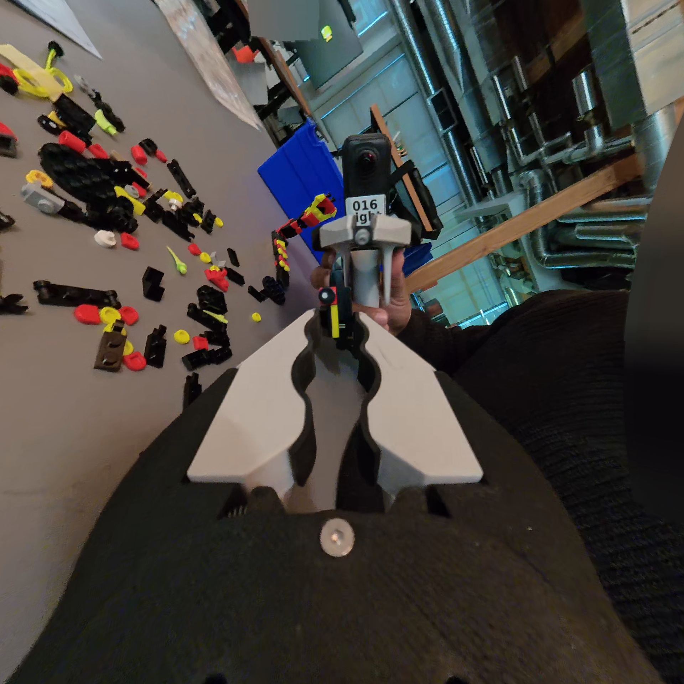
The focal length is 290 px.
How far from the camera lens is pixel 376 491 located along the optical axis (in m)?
0.23

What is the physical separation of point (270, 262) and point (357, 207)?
0.373 ft

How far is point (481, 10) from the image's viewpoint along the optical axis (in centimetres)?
343.7

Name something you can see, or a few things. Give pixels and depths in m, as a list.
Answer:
- blue bin (299,184): 0.446 m
- grey table (72,424): 0.101 m

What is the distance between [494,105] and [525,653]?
5.38 metres

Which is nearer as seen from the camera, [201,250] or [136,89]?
[201,250]

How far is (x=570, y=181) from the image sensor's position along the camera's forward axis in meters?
3.44

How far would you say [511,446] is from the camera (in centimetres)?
7.1

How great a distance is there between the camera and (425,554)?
0.158ft

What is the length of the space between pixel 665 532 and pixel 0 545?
0.26 m

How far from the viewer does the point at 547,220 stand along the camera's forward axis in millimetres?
2581

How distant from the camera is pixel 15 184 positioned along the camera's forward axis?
0.12 m

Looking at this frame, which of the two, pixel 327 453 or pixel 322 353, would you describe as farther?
pixel 322 353

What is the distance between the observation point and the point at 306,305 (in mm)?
372

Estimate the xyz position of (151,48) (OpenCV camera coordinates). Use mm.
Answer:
(-198, -305, 298)

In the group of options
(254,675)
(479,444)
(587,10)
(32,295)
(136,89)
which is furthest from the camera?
(587,10)

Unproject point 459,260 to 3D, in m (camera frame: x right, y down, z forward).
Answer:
(1.139, -0.796, 2.793)

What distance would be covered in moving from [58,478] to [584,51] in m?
4.57
